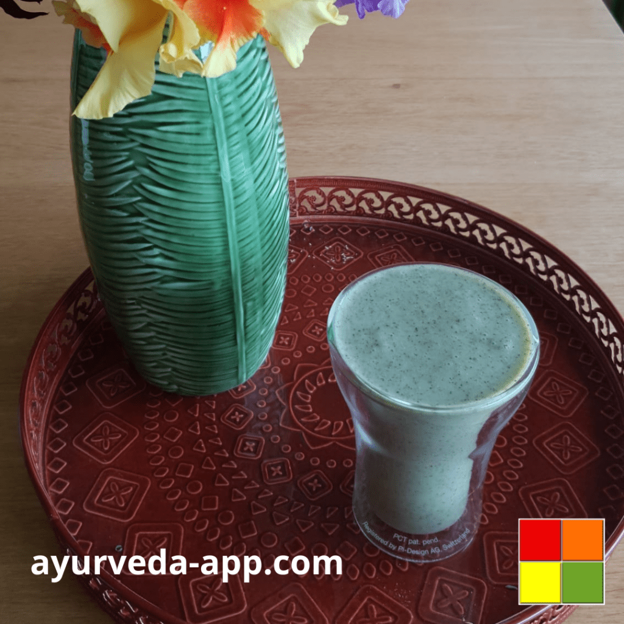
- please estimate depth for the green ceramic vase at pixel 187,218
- Roughly 0.54 m.
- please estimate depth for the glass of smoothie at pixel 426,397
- Roughly 0.48 m.
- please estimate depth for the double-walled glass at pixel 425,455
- Roughly 0.51 m.
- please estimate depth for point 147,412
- Roughly 0.61 m.
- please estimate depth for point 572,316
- Roughly 0.66 m.
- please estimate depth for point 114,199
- Roughly 0.53 m.
